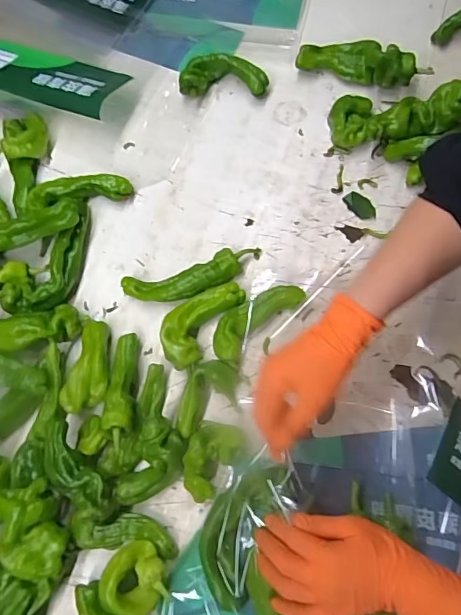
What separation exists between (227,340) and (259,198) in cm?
20.9

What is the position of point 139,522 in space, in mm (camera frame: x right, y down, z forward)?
(-96, 241, 530)

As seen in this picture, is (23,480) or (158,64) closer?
(23,480)

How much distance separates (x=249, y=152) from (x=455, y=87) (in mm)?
281

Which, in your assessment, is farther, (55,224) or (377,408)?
(55,224)

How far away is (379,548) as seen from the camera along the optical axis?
399 millimetres

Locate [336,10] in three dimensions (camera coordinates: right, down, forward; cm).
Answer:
(16.3, -44.5, 66.1)

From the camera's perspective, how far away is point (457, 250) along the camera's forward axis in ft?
1.262

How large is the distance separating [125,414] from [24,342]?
14.9 centimetres

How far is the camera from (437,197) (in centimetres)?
38.3

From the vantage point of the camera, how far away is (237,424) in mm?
559

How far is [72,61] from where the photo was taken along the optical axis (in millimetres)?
688

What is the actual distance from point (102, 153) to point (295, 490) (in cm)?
52.4

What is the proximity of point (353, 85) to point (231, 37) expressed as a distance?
0.204 m

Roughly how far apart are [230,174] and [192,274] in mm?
167

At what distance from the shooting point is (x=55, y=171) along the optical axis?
687 millimetres

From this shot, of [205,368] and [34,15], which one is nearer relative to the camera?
[205,368]

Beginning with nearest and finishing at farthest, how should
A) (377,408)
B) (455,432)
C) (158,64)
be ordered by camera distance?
(455,432)
(377,408)
(158,64)

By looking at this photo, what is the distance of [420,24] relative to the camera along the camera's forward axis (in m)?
0.636

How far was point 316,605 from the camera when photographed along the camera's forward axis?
0.411 m

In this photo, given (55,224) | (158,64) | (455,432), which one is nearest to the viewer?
(455,432)

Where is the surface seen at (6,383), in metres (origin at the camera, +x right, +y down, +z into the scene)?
(-0.251, 0.086, 0.562)

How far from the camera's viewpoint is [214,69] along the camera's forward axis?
25.64 inches
